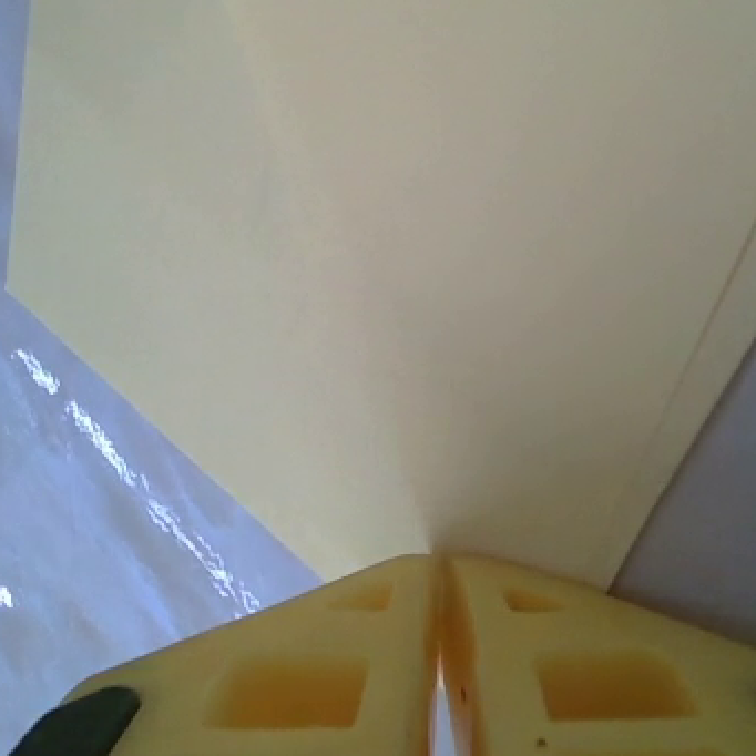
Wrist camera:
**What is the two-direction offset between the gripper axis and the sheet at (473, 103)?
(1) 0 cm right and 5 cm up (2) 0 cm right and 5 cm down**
1

